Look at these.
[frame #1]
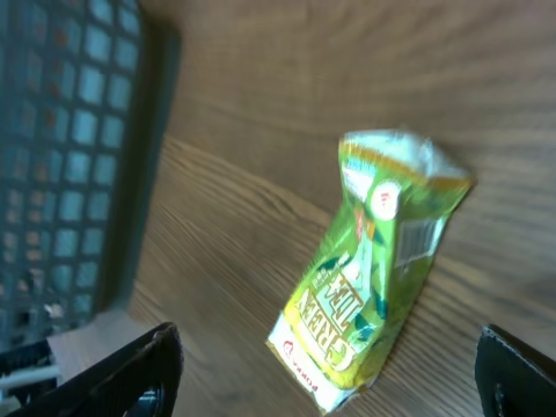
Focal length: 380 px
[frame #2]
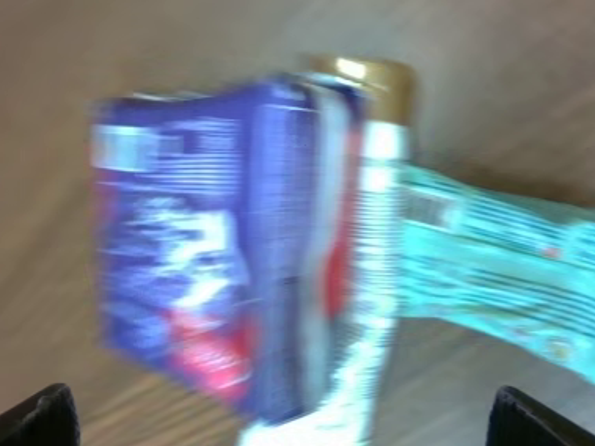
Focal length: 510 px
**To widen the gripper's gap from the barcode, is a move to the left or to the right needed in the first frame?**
Left.

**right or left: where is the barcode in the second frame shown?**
Left.

